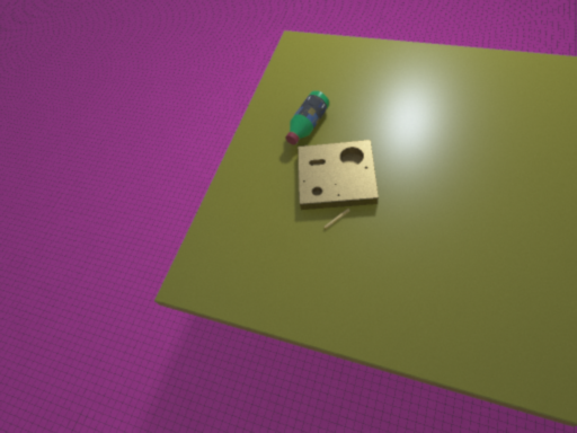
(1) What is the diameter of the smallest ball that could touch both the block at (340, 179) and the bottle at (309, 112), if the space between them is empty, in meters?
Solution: Around 0.012 m
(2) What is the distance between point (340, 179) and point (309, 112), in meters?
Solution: Around 0.193 m
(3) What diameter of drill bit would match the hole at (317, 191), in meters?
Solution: Around 0.024 m
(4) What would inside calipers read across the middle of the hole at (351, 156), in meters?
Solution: Around 0.055 m
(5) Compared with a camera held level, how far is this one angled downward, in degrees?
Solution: Around 58°
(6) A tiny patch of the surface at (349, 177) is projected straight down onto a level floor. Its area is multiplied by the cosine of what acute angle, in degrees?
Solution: Around 0°
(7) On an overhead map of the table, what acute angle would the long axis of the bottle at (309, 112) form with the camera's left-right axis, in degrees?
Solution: Around 59°
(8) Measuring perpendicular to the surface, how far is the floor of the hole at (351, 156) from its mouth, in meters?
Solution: Around 0.024 m
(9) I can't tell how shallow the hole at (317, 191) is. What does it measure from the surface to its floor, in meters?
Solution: Around 0.016 m
